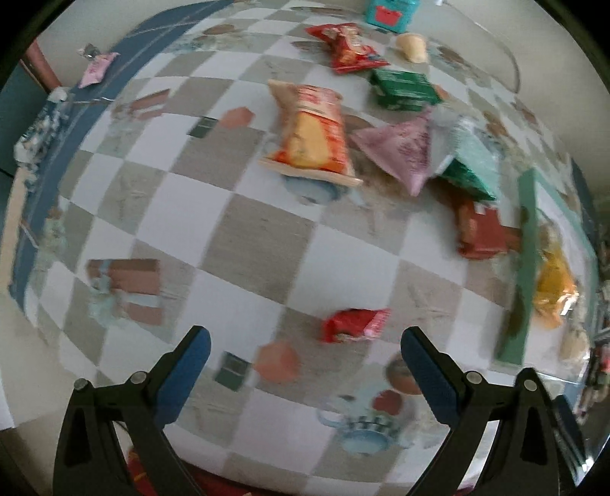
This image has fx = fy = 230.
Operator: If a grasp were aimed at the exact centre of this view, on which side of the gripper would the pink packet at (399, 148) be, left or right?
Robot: right
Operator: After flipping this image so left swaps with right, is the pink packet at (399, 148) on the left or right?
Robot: left
